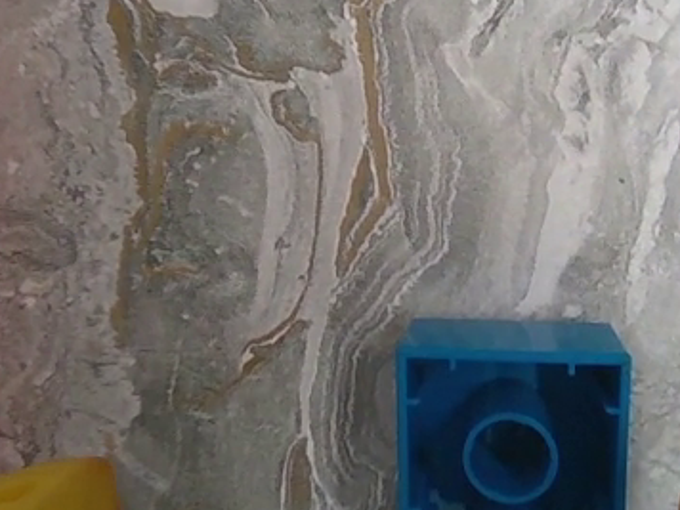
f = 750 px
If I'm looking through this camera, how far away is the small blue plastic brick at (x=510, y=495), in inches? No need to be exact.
approximately 4 in

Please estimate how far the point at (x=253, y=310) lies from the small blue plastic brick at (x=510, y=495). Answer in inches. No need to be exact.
approximately 2 in

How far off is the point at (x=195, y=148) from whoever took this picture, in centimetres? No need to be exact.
approximately 13 cm

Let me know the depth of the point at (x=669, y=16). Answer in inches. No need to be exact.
approximately 4 in

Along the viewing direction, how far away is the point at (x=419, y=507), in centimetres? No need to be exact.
approximately 11 cm

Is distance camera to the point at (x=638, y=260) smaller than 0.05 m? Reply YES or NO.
NO

